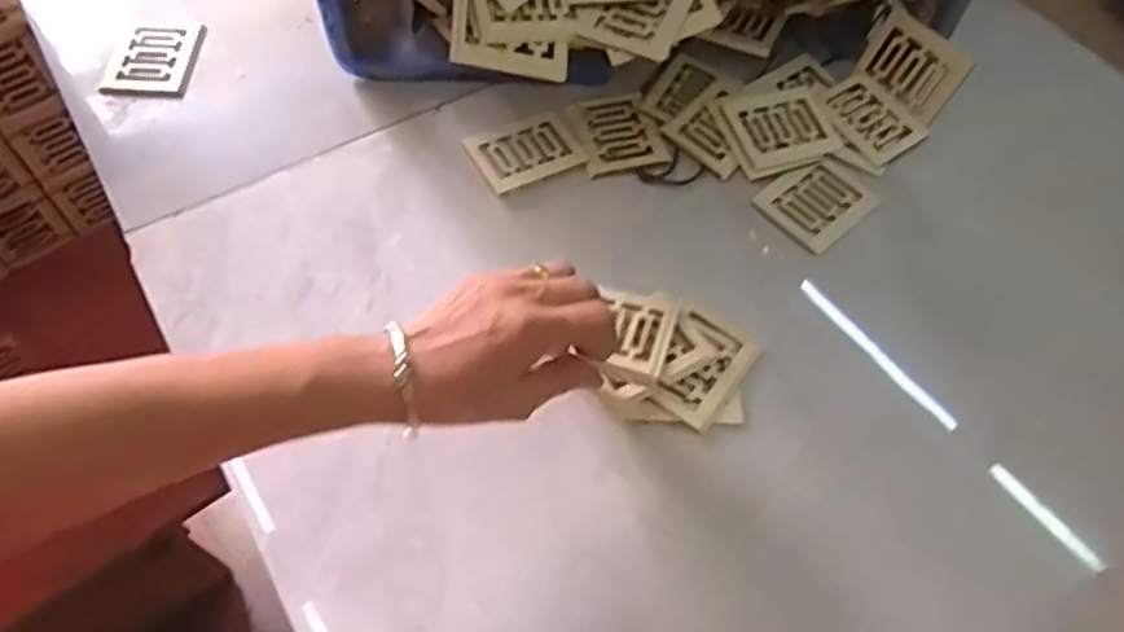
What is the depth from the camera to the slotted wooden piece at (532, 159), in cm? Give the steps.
Edge pixels: (475, 165), (571, 131)
Actual span parallel to the image plane ≈ 7.9 cm
Apparent span = sqrt((571 - 475)^2 + (165 - 131)^2) = 102 px
Focal length ≈ 760 px
Depth = focal length * actual span / apparent span = 760 * 7.9 / 102 = 58.9 cm
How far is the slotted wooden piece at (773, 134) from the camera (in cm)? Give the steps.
Edge pixels: (734, 139), (825, 115)
Actual span parallel to the image plane ≈ 7.6 cm
Apparent span = sqrt((825 - 734)^2 + (139 - 115)^2) = 94 px
Depth = focal length * actual span / apparent span = 760 * 7.6 / 94 = 61.4 cm
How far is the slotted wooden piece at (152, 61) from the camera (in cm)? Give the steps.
Edge pixels: (98, 90), (206, 28)
Actual span parallel to the image plane ≈ 10.2 cm
Apparent span = sqrt((206 - 98)^2 + (90 - 28)^2) = 125 px
Depth = focal length * actual span / apparent span = 760 * 10.2 / 125 = 62.0 cm
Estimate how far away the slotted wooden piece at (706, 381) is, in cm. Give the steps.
Edge pixels: (725, 323), (669, 412)
Actual span parallel to the image plane ≈ 7.0 cm
Apparent span = sqrt((725 - 669)^2 + (412 - 323)^2) = 105 px
Depth = focal length * actual span / apparent span = 760 * 7.0 / 105 = 50.7 cm
